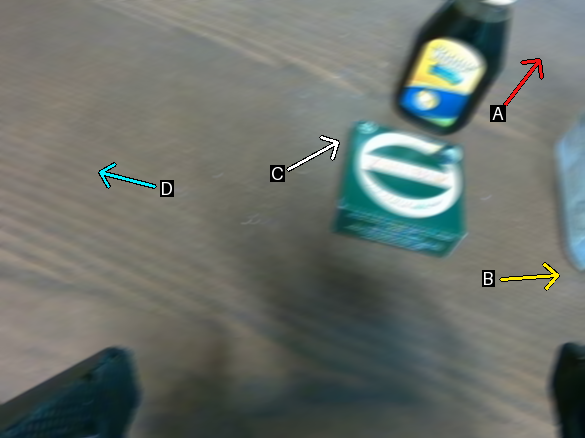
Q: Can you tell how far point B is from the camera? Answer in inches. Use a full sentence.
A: Relative to the camera, point B sits at a depth of 9.2 inches.
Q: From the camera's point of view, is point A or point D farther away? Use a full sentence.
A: Of point D and point A, the more distant from the viewpoint is point A.
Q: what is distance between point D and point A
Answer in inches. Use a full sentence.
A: Point D and point A sit about 13.3 inches from each other.
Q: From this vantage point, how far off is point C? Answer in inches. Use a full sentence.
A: The image puts point C at a depth of 10.6 inches.
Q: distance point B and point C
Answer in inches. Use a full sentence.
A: The direct distance between point B and point C works out to 5.8 inches.
